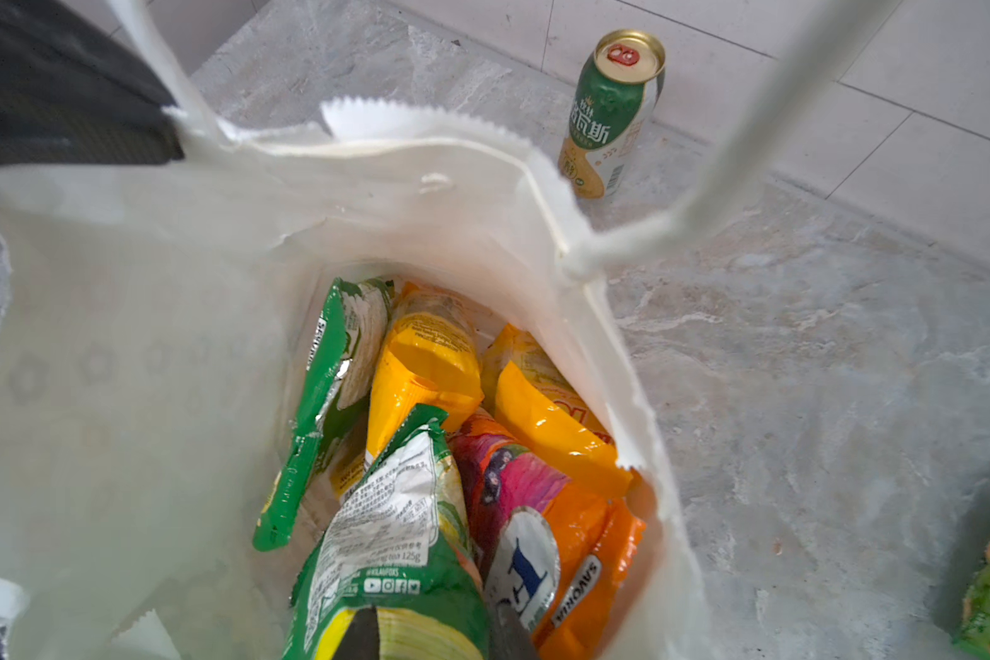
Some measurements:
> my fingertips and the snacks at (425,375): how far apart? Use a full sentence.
The snacks at (425,375) sits 96 millimeters from the gripper's fingertips.
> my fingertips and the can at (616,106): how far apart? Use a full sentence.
The can at (616,106) sits 385 millimeters from the gripper's fingertips.
